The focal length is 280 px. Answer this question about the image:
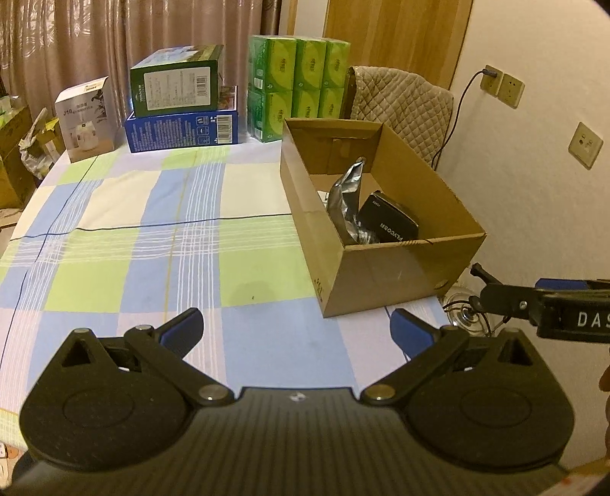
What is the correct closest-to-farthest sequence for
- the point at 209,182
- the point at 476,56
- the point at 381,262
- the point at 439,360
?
1. the point at 439,360
2. the point at 381,262
3. the point at 209,182
4. the point at 476,56

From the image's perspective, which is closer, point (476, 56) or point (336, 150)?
point (336, 150)

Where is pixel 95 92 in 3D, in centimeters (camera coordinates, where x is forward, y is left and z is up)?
(47.0, 47.3, 35.0)

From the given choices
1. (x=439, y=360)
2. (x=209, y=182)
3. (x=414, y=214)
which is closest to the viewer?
(x=439, y=360)

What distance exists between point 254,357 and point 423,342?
0.846 ft

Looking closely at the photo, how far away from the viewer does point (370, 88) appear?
29.06 inches

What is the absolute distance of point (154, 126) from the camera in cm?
56.7

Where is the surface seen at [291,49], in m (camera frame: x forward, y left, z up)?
(0.536, 0.016, 0.435)

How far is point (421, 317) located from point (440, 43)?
2.899 feet

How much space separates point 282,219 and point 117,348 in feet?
1.381

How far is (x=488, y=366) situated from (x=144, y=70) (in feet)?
2.262

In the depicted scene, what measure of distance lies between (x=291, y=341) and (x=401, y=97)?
803 millimetres

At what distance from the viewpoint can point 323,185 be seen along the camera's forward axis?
1.865ft

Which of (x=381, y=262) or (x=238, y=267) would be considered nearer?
(x=381, y=262)

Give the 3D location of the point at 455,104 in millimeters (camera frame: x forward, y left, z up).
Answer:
(820, -560, 493)

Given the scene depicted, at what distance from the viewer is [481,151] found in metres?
0.754

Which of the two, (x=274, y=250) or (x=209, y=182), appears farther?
(x=209, y=182)

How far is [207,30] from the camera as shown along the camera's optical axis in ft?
3.782

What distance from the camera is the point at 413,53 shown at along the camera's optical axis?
2.346ft

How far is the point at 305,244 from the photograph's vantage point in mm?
412

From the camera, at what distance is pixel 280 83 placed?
585 millimetres

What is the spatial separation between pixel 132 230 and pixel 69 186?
269mm

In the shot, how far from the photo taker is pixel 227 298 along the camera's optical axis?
36.9 cm
